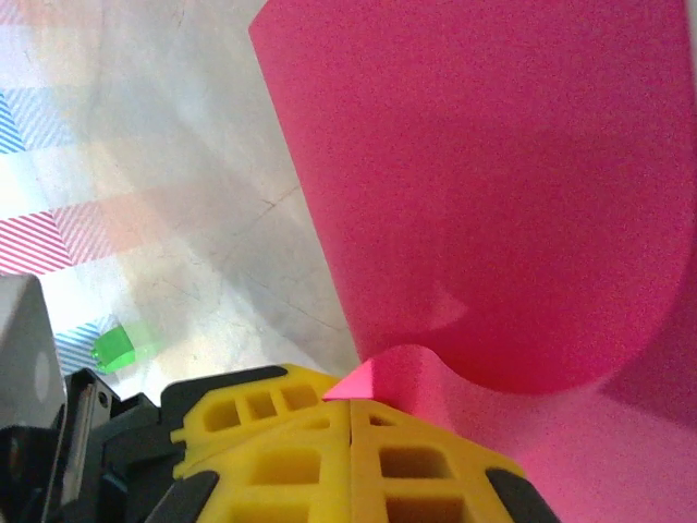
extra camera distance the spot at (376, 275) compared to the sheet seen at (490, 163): 3.7 cm.
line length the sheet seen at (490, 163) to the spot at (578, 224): 2.1 cm.
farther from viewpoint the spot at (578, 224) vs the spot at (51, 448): The spot at (51, 448).
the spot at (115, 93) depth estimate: 23.8 cm.
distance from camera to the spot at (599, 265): 8.0 cm.
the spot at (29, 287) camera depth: 9.7 cm.
